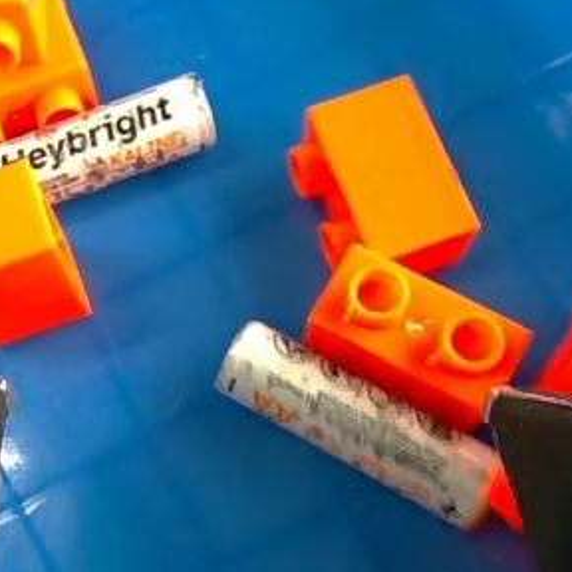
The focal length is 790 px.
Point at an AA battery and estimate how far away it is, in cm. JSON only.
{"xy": [406, 449], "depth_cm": 12.0}
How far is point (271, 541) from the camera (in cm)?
12.8
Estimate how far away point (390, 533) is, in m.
0.128
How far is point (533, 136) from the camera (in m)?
0.144
